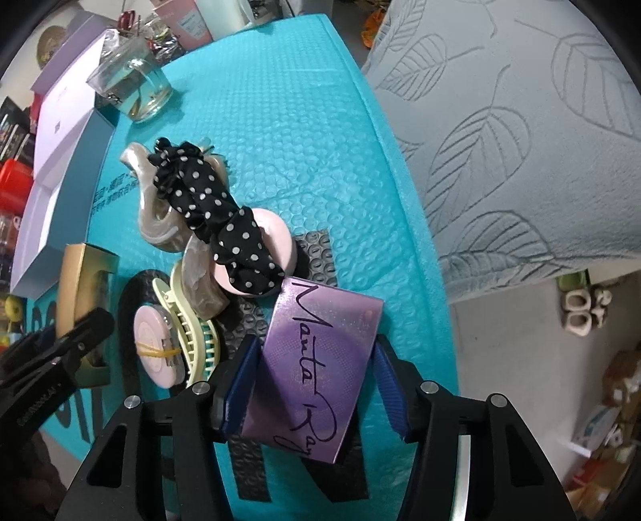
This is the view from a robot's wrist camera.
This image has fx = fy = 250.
For the round pink compact @ <154, 345> versus the black polka-dot scrunchie @ <208, 209>, closer to the camera is the black polka-dot scrunchie.
The segment joining the round pink compact @ <154, 345> and the purple box @ <317, 361> has a length of 3.9 in.
Seen from the camera, the point at <323, 118> lies at a depth of 6.5 in.
Along the camera's viewing axis, the point at <269, 412> is 4.0 in out.
distance from the black polka-dot scrunchie @ <208, 209> to the point at <403, 407> is roughly 4.3 in
Straight-line distance, the point at <479, 146> to the point at <339, 320>: 6.7 in.
Seen from the camera, the purple box @ <317, 361> lies at a depth of 4.1 in.
The scene depth at the point at <240, 261> is 4.1 in.
